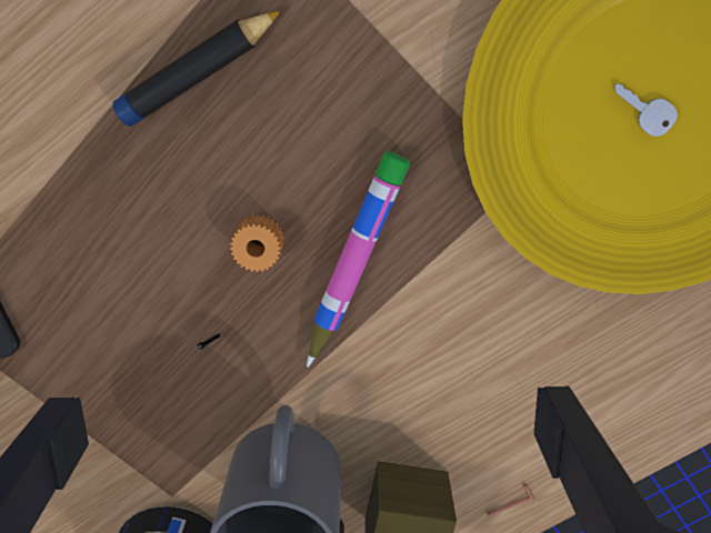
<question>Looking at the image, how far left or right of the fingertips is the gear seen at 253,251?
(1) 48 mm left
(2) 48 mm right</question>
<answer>1</answer>
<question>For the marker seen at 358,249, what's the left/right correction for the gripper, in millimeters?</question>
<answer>15 mm right</answer>
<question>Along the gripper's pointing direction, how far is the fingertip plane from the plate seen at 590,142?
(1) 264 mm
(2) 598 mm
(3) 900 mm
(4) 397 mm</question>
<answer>1</answer>
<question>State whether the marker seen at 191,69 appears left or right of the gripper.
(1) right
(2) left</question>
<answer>2</answer>
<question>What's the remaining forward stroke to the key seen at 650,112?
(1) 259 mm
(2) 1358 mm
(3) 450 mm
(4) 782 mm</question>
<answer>1</answer>
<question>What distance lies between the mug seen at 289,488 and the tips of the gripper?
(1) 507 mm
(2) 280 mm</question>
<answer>2</answer>
